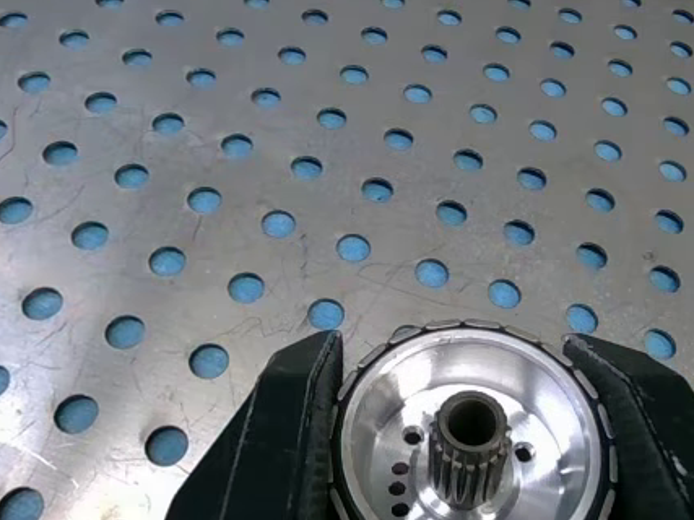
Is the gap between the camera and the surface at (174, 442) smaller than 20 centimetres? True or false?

true

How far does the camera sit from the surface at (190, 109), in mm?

147 millimetres

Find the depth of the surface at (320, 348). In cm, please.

9.3 centimetres

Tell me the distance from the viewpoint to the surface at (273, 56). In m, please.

0.159 metres

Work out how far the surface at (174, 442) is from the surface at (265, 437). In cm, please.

4.2 centimetres

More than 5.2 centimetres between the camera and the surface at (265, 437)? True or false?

true

